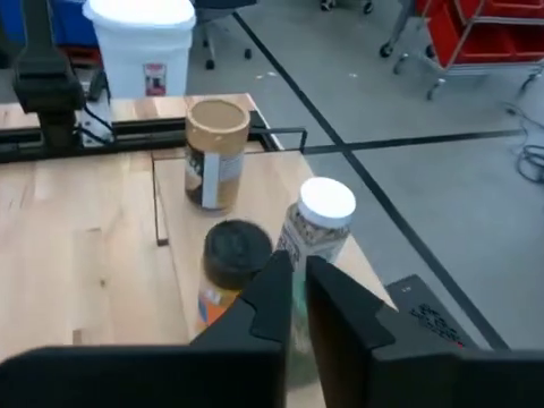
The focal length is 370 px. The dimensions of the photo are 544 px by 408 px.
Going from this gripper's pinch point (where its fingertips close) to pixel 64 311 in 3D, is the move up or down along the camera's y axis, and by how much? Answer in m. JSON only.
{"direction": "down", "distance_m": 0.112}

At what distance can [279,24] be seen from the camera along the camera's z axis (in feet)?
11.366

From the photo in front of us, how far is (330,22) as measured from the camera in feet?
12.344

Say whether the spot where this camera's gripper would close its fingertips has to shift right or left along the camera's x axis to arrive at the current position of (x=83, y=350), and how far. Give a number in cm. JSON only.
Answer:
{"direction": "left", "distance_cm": 2.7}

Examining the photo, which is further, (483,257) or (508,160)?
(508,160)

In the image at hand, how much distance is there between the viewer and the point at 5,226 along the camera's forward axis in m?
0.511

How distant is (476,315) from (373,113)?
151.2 centimetres

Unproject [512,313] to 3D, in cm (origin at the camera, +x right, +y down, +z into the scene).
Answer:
(100.5, 45.7, 153.7)

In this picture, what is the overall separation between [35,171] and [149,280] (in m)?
0.292

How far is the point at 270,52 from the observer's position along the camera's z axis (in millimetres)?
2979

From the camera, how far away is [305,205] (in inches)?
11.14

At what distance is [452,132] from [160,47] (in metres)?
2.002

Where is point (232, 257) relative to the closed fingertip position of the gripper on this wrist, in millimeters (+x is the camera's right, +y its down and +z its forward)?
(-33, 14, 118)

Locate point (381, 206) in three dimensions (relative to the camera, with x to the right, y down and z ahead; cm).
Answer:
(55.4, 1.5, 187.4)

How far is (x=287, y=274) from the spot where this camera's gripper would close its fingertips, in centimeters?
2.1

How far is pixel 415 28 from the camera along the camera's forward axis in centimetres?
347.4

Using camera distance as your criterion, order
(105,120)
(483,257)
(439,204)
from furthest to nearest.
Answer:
(439,204), (483,257), (105,120)

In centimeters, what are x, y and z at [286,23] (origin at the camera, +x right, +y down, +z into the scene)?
(13.4, -172.9, 351.9)

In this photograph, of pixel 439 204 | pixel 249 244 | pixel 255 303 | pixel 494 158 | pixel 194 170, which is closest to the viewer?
pixel 255 303

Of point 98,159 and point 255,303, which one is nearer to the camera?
point 255,303

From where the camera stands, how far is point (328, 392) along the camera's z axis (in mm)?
82

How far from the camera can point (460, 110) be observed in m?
2.829

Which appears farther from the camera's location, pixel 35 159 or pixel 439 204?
pixel 439 204

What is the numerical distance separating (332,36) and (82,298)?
354.1 centimetres

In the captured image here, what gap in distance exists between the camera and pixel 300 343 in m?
0.232

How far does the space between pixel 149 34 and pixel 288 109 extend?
3.527 ft

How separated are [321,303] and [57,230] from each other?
54.3cm
